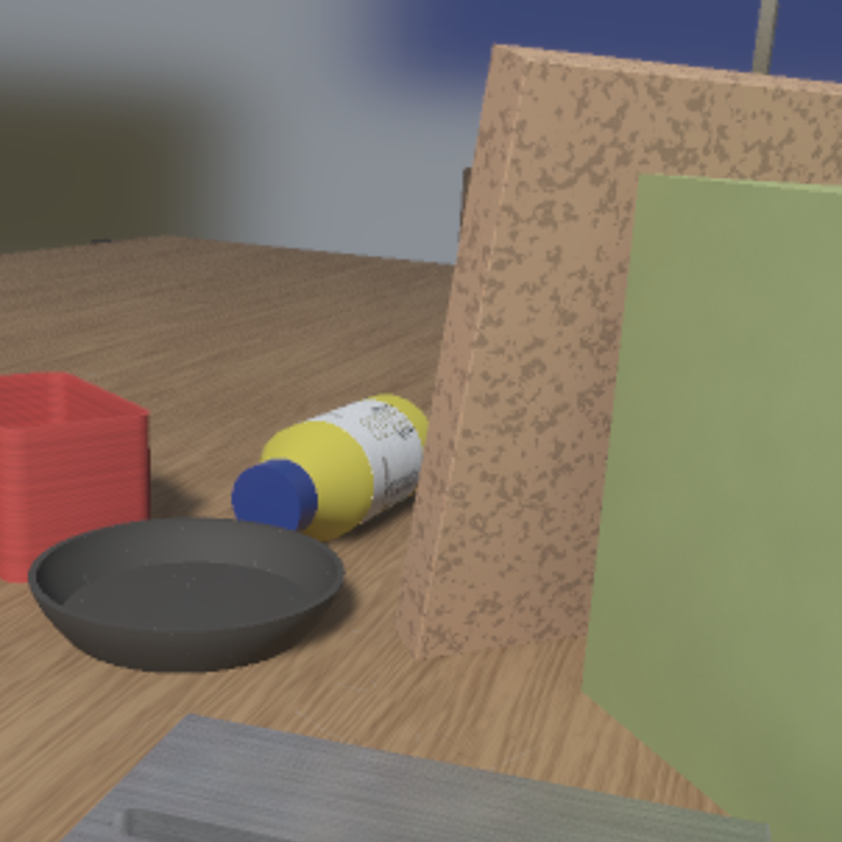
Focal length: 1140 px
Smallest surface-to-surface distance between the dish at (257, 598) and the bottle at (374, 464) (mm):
5
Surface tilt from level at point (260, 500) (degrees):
90
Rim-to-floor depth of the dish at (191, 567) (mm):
14
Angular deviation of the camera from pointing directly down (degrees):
76
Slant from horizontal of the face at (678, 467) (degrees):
90
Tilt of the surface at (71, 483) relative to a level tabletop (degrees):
90
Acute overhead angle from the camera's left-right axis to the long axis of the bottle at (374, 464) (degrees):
65
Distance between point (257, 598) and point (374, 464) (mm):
87
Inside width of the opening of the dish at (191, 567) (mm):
96
